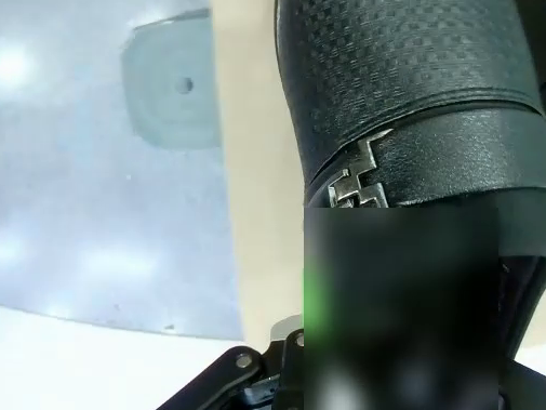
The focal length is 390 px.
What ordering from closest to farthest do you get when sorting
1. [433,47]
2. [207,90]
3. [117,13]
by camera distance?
1. [433,47]
2. [207,90]
3. [117,13]

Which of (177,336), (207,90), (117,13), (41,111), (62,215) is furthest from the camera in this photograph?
(177,336)

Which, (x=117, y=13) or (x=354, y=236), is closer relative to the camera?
(x=354, y=236)

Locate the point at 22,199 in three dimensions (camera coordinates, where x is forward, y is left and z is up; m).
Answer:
(1.422, 1.057, 0.015)

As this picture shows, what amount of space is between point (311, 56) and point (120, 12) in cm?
121.3

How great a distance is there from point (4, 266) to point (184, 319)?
96.4 centimetres

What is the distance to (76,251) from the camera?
59.01 inches

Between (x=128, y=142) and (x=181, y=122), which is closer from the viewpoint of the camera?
(x=181, y=122)

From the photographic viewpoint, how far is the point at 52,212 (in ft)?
4.687

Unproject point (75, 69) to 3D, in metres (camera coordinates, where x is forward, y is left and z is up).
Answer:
(1.168, 0.676, 0.458)

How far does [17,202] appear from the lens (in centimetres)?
143.1

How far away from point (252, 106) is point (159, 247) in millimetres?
1260

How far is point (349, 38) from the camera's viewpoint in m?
0.109

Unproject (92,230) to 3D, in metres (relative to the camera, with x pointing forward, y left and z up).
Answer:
(1.441, 0.714, -0.107)

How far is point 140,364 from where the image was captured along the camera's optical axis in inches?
67.84

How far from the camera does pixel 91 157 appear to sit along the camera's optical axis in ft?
4.274

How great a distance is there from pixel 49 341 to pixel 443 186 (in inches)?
85.96

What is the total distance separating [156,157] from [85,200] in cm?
36.8

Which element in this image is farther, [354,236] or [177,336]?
[177,336]

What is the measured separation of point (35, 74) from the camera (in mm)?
1182

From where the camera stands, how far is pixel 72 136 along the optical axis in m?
1.275

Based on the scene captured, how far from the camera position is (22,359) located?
187.8 centimetres

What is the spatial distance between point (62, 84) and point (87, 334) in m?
1.163
